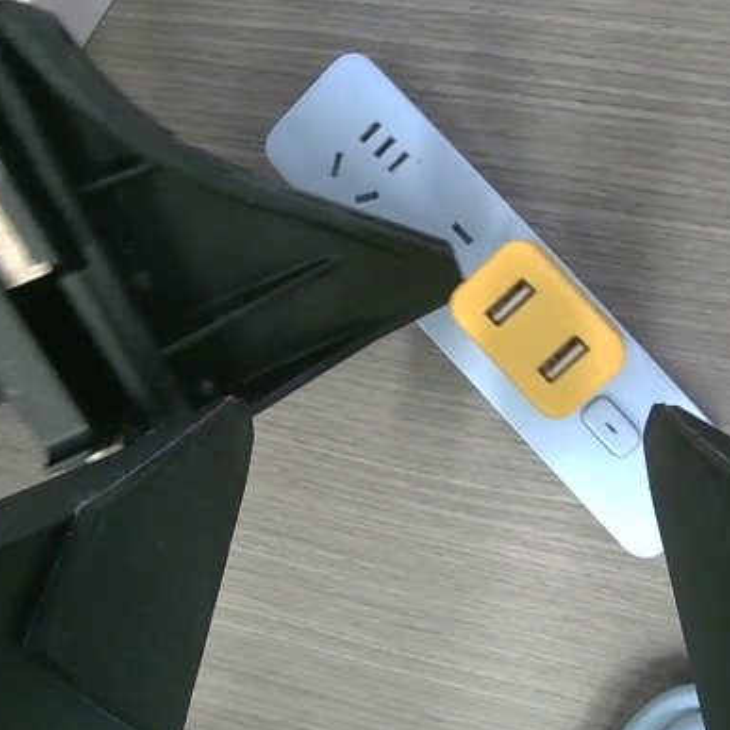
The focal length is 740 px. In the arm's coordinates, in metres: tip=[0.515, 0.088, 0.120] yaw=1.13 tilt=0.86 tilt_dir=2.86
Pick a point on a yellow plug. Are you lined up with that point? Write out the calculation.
Yellow plug: at (519, 306)
Going straight down, the gripper lands at: (491, 382)
Offset right in the image ≈ 0.013 m
Offset up in the image ≈ 0.023 m
Image right, in the arm's axes = (cos(yaw), sin(yaw)) = (cos(1.13), sin(1.13)) = (0.427, 0.904)
Image up, in the arm's axes = (-sin(yaw), cos(yaw)) = (-0.904, 0.427)
Move = offset right * image right + offset up * image up = 0.013 * (0.427, 0.904) + 0.023 * (-0.904, 0.427) = (-0.015, 0.022) m
Goal = tip + move = (0.515, 0.088) + (-0.015, 0.022) = (0.500, 0.110) m
Distance to move = sqrt((-0.015)^2 + 0.022^2) = 0.027 m
Lined up (within 0.02 m)? 0.027 >= 0.02, so no
